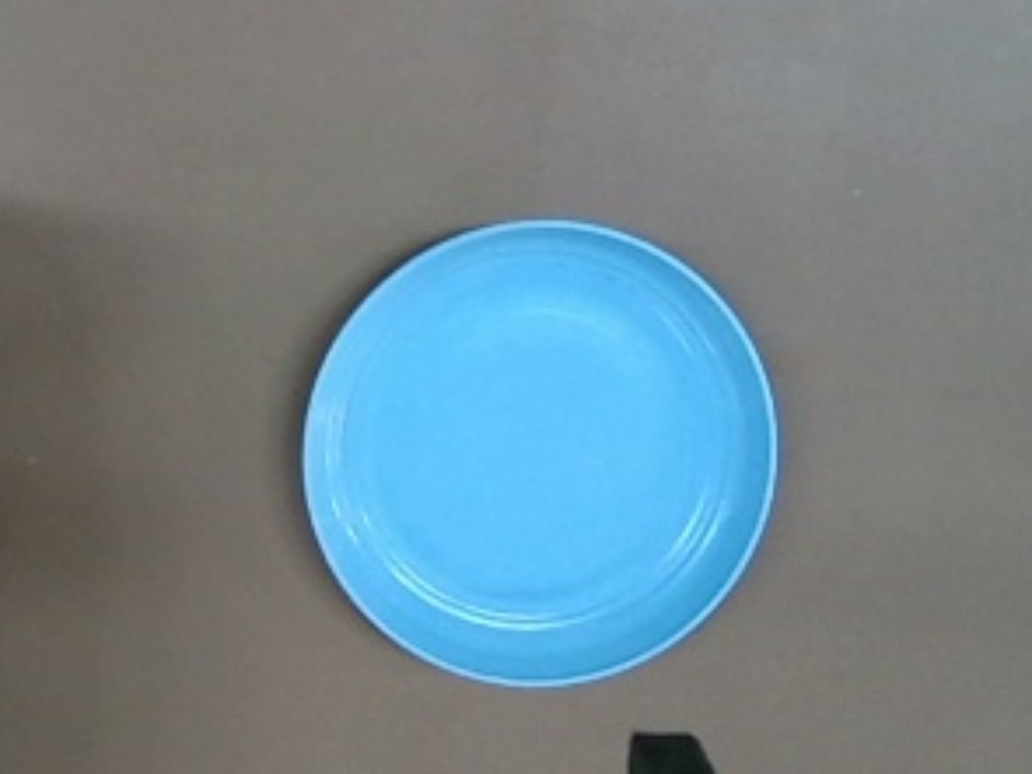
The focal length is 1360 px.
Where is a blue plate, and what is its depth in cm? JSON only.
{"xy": [540, 432], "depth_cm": 57.9}
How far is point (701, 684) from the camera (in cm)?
59.7
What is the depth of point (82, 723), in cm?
59.3
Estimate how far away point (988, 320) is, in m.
0.583
